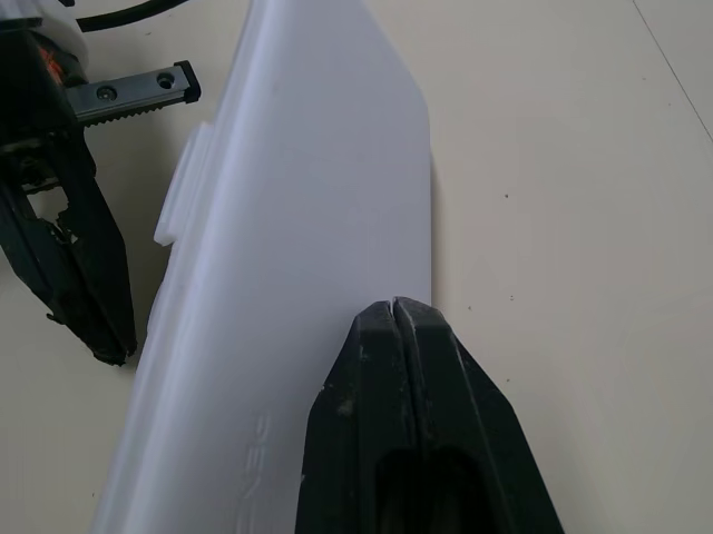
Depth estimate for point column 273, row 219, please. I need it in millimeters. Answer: 84 mm
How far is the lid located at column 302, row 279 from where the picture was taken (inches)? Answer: 3.4 in
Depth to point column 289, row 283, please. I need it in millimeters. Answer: 85 mm
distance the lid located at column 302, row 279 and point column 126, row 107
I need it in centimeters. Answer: 10.2 cm
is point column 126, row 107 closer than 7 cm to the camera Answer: nope
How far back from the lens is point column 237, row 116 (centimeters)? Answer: 8.4 cm
